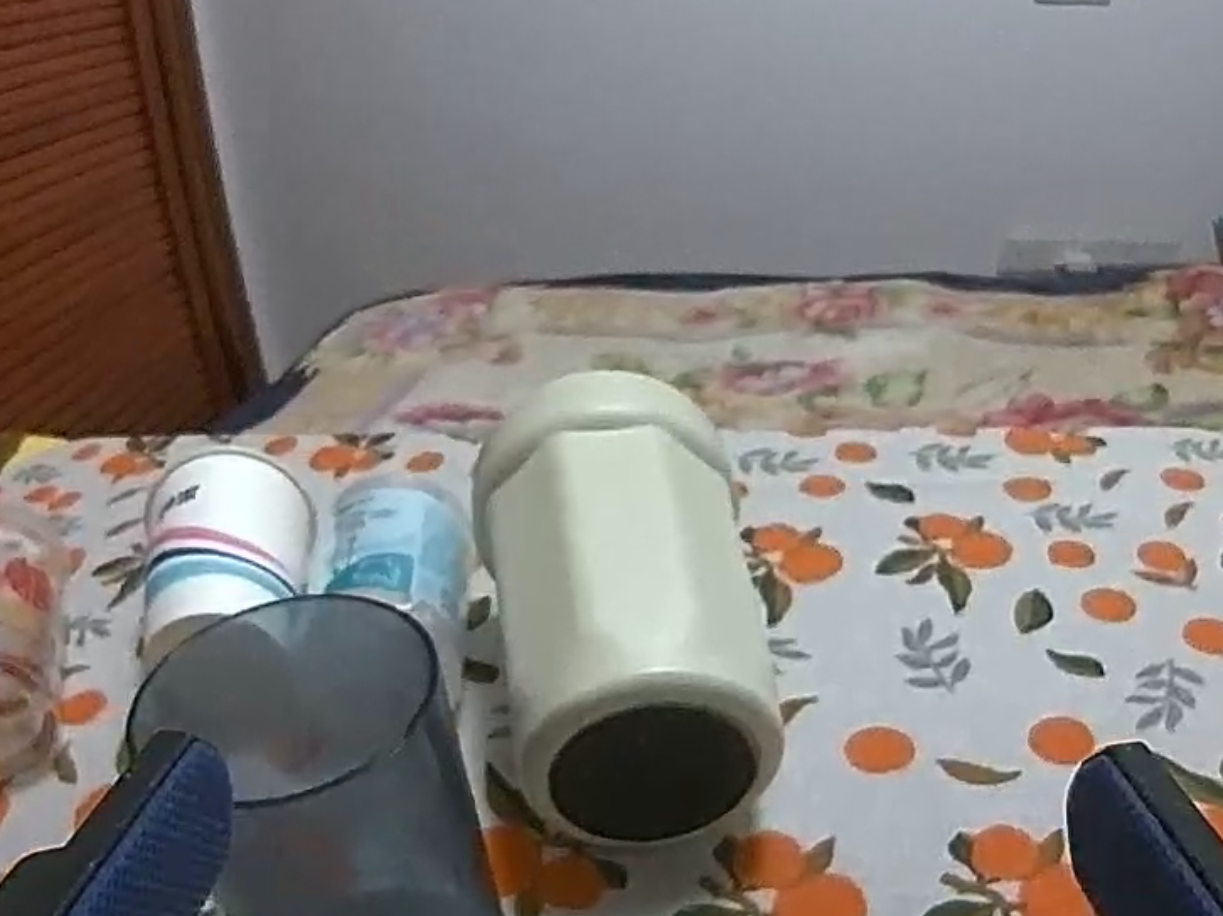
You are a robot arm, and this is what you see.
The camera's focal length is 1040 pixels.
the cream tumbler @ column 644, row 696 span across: 0.069 m
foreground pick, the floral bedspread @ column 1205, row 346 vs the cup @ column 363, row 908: The cup
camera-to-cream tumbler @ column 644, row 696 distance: 0.243 m
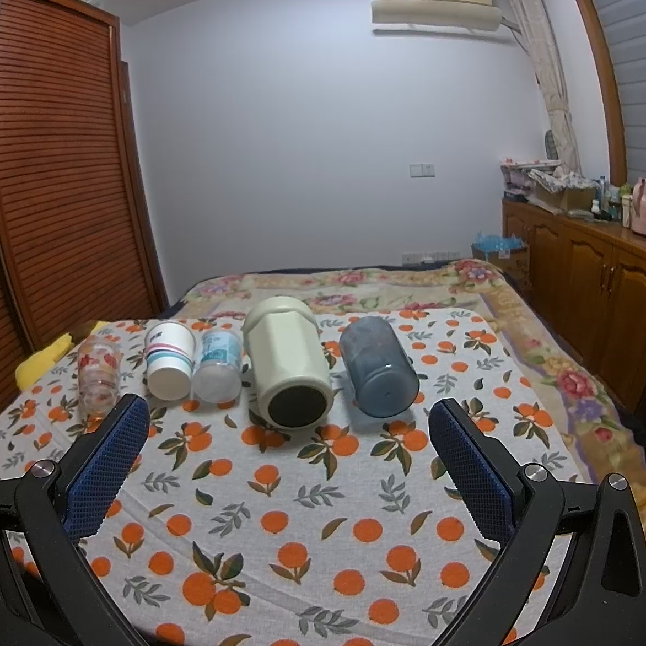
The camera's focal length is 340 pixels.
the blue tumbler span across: 0.059 m
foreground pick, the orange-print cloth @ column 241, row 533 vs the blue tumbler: The orange-print cloth
